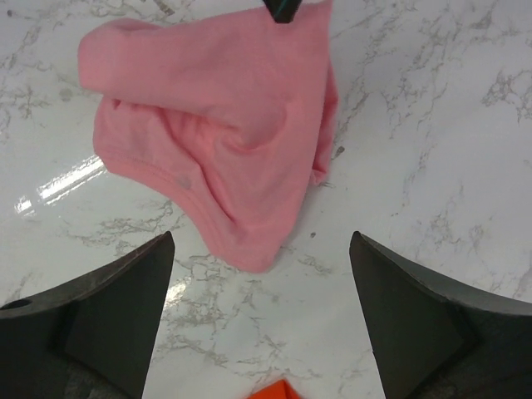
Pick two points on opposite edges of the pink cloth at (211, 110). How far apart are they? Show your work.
Physical span ≈ 21.0 cm
Edges: (203, 21), (225, 260)
Span in pixels = √((225 − 203)² + (260 − 21)²) = 240 px
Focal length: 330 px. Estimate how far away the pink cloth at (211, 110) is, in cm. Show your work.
Depth = focal length × physical span ÷ span in pixels = 330 × 21.0 ÷ 240 = 28.9 cm
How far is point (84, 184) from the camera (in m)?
0.322
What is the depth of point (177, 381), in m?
0.327
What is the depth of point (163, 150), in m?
0.325
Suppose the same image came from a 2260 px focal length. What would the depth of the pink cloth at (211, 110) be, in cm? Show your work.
Depth = focal length × physical span ÷ span in pixels = 2260 × 21.0 ÷ 240 = 197.8 cm
